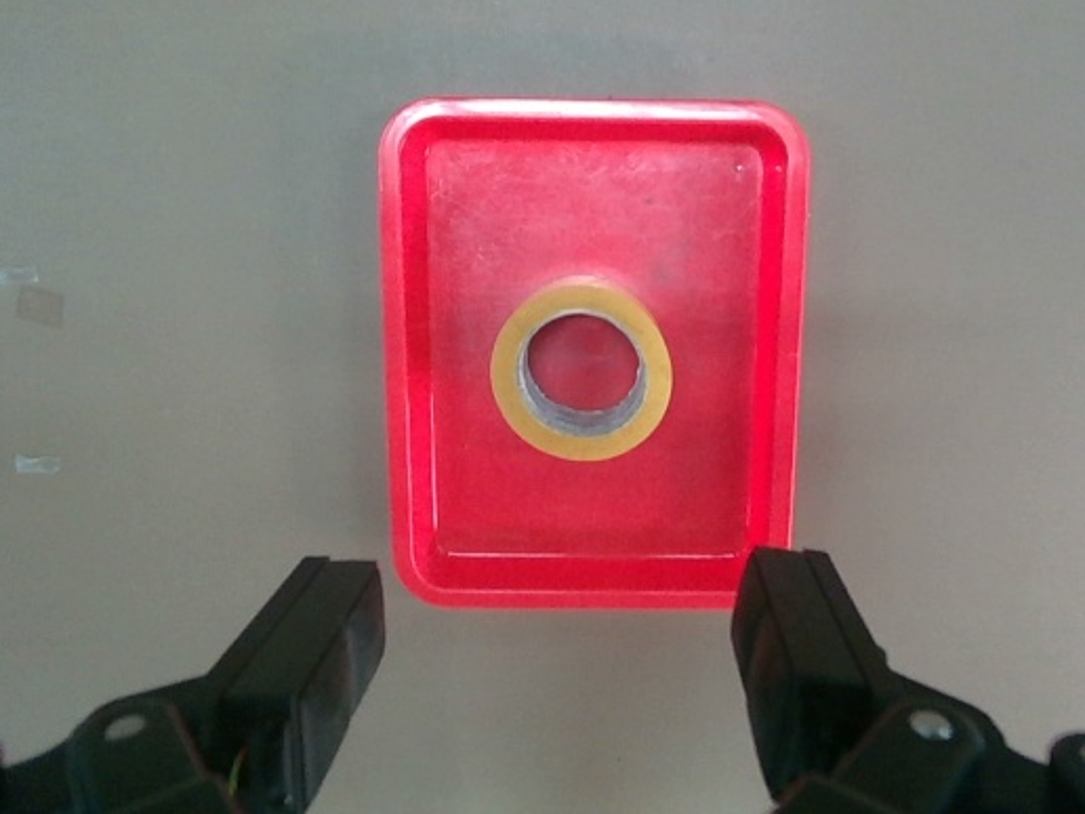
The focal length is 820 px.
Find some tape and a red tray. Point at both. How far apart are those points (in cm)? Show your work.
Tape: pixel (572, 434), depth ≈ 50.7 cm
Red tray: pixel (596, 257), depth ≈ 53.4 cm
Difference across the image ≈ 11.2 cm
Depth difference = 53.4 − 50.7 = 2.7 cm
Distance = √(difference across the image² + depth difference²) = √(11.2² + 2.7²) = 11.5 cm
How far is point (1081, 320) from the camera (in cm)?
54.1
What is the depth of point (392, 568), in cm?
56.9
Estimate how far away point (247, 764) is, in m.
0.122
